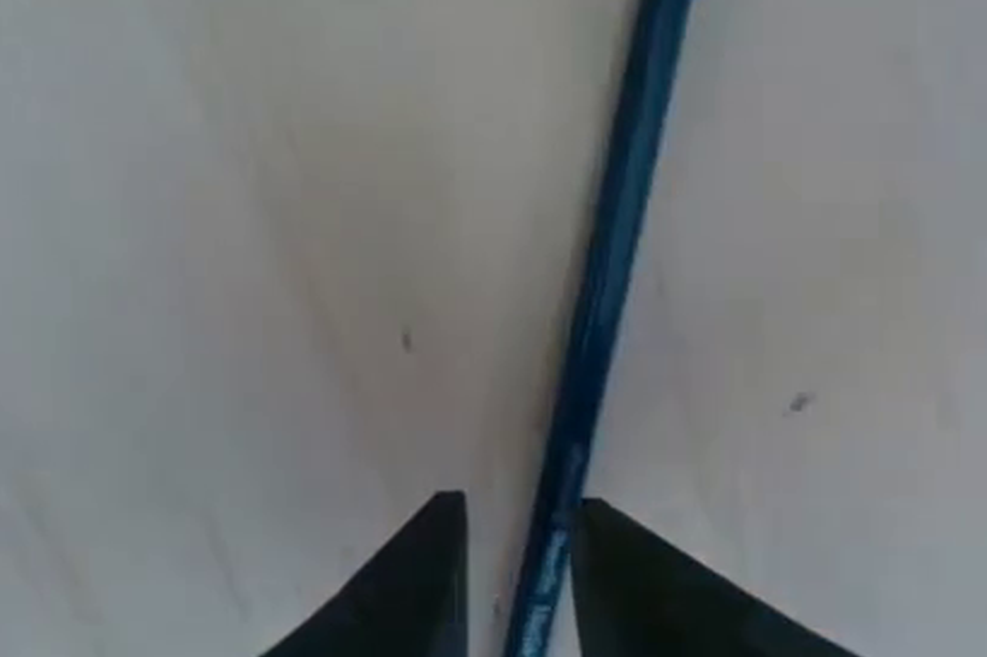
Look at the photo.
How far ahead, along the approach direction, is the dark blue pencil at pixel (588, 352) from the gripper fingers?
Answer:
1.6 centimetres.
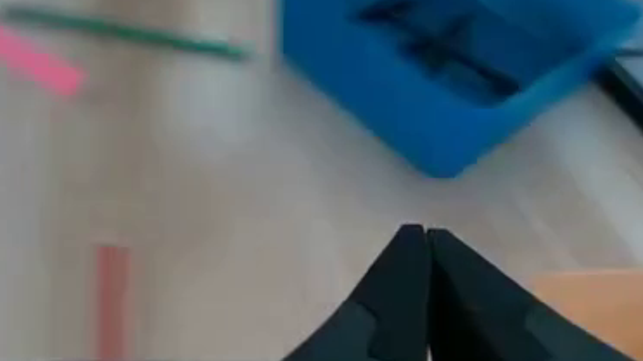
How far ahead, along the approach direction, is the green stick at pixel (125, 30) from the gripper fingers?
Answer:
30.2 centimetres.
